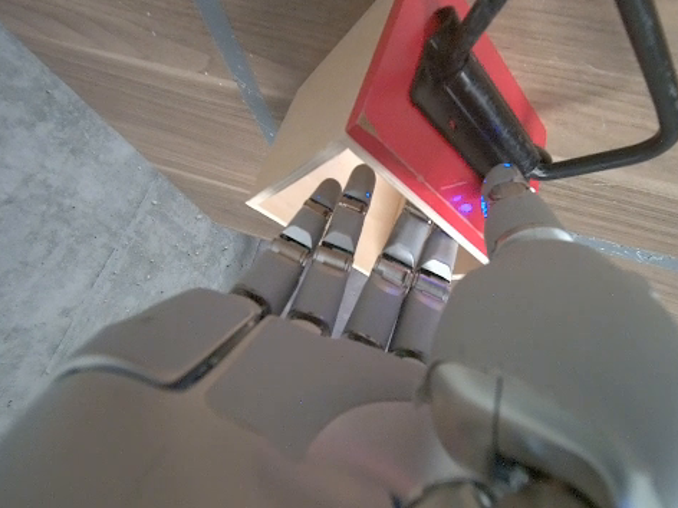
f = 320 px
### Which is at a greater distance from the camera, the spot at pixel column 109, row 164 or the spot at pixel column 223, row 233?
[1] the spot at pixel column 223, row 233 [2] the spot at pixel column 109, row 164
[1] the spot at pixel column 223, row 233

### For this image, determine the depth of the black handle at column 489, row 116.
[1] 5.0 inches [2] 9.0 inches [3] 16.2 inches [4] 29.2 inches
[1] 5.0 inches

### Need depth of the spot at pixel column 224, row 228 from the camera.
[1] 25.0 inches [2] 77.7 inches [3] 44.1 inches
[1] 25.0 inches

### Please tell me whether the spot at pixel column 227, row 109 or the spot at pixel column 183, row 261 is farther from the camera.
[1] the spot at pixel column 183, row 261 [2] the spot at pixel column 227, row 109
[1] the spot at pixel column 183, row 261

